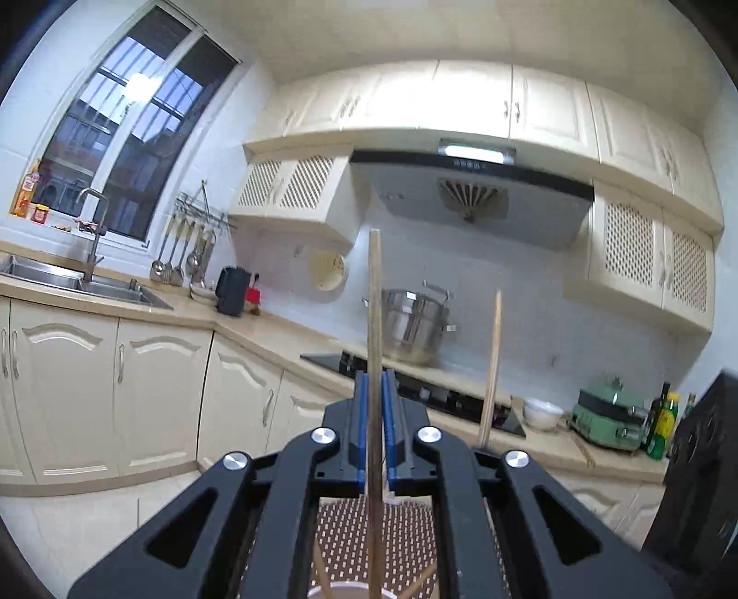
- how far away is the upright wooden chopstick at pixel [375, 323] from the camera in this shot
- Approx. 13.9 cm
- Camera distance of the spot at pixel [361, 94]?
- Approx. 111.7 cm
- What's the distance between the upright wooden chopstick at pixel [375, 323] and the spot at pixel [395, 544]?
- Approx. 35.0 cm
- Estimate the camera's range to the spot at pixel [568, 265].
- Approx. 101.2 cm
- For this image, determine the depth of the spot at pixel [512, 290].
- Approx. 116.8 cm
